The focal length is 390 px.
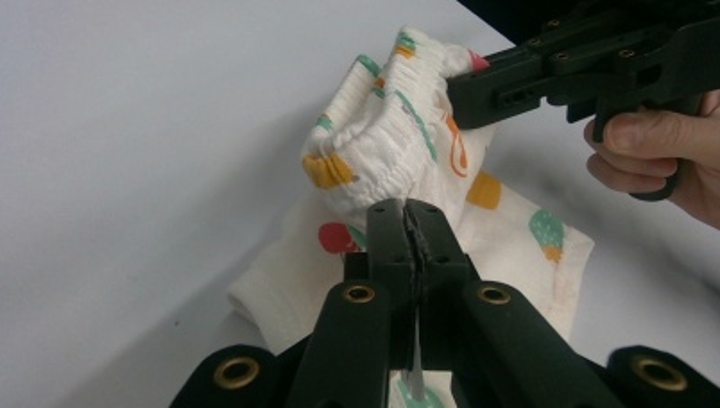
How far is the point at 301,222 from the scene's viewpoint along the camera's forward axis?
0.162 m

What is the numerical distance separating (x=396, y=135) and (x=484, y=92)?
0.071 m

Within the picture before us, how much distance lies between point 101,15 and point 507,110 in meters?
0.203

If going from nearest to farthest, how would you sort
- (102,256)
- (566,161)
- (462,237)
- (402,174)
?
(402,174), (102,256), (462,237), (566,161)

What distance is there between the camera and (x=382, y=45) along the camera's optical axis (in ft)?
0.926

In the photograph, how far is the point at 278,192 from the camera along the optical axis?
0.558ft

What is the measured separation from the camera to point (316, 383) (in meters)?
0.051

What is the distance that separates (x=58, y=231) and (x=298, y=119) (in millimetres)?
114

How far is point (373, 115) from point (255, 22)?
166mm

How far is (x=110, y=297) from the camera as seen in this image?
0.402ft

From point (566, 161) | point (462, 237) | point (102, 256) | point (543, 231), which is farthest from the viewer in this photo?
point (566, 161)

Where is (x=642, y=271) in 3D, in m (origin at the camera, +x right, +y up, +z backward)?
(0.181, -0.043, -0.243)

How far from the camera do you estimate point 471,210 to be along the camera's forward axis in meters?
0.213

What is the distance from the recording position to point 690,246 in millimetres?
284

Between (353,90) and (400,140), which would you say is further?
(353,90)

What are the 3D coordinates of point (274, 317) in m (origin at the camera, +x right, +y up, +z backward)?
(-0.028, -0.037, -0.128)

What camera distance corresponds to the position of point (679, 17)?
0.488ft

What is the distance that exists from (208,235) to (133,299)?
3.3 cm

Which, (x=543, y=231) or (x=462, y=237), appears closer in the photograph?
(x=462, y=237)

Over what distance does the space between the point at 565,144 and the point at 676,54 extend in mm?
166

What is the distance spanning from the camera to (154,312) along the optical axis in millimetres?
125

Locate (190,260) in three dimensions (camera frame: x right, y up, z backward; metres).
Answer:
(-0.061, -0.020, -0.139)

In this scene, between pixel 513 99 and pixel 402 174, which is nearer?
pixel 402 174
